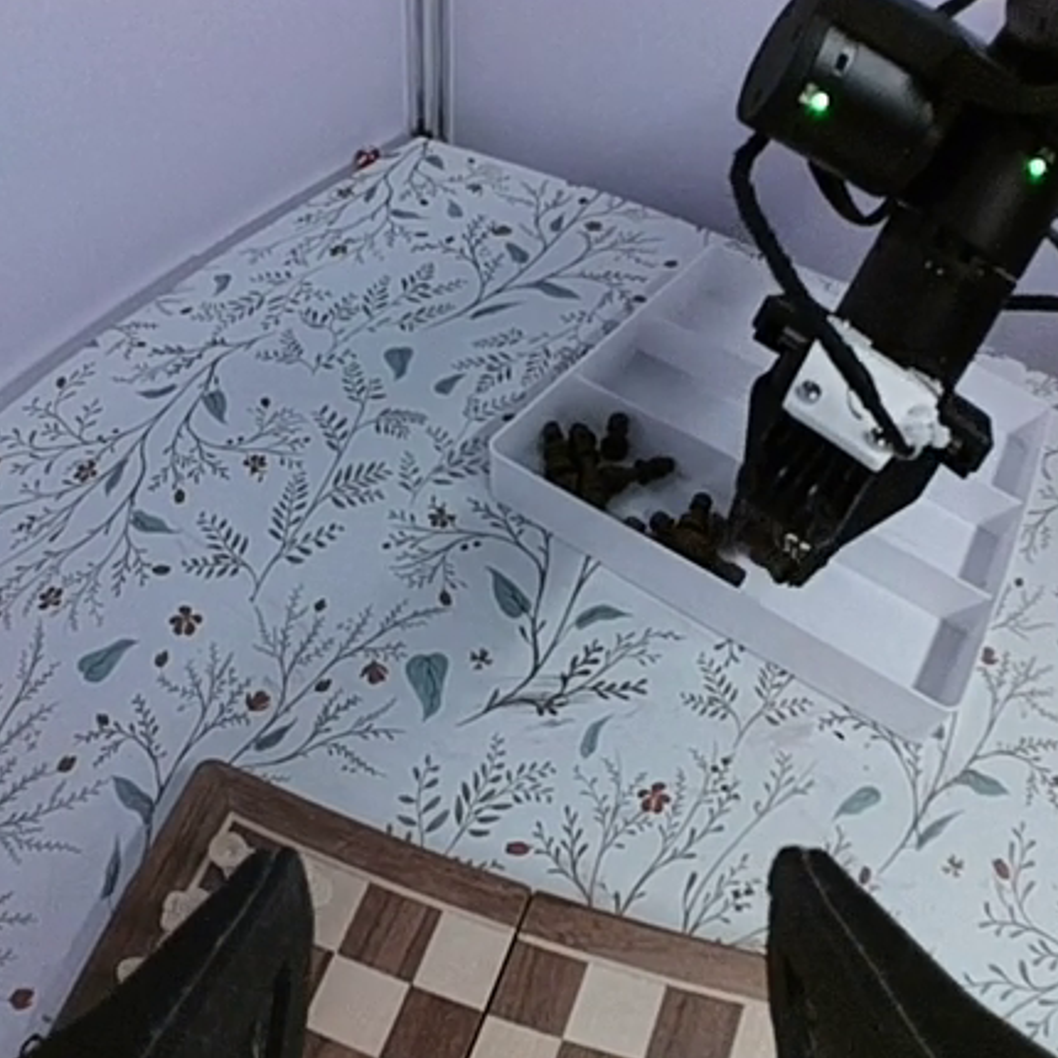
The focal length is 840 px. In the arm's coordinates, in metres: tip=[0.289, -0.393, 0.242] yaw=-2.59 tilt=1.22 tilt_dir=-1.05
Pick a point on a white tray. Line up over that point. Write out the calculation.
White tray: at (884, 628)
Spot straight below the gripper: (496, 1040)
Offset right in the image: about 0.194 m
Offset up in the image: about 0.191 m
Image right, in the arm's axes = (cos(yaw), sin(yaw)) = (cos(-2.59), sin(-2.59)) = (-0.852, -0.524)
Image up, in the arm's axes = (-sin(yaw), cos(yaw)) = (0.524, -0.852)
Move = offset right * image right + offset up * image up = 0.194 * (-0.852, -0.524) + 0.191 * (0.524, -0.852) = (-0.065, -0.264) m
Target = tip + move = (0.289, -0.393) + (-0.065, -0.264) = (0.224, -0.657) m
Length of the move = sqrt((-0.065)^2 + (-0.264)^2) = 0.272 m
Lined up before the move (within 0.02 m)? 0.272 >= 0.02, so no
